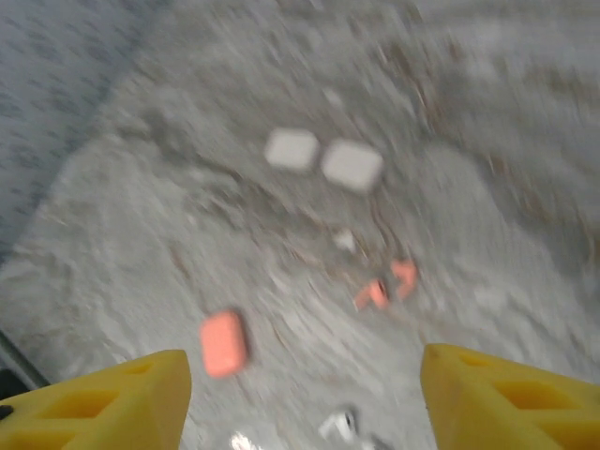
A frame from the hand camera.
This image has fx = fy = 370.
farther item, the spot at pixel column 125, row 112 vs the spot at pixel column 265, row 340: spot at pixel column 125, row 112
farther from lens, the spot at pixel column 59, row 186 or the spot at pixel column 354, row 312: spot at pixel column 59, row 186
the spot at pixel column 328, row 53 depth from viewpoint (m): 0.46
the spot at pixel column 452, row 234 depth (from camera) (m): 0.32
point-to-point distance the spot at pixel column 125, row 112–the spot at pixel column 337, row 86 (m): 0.37
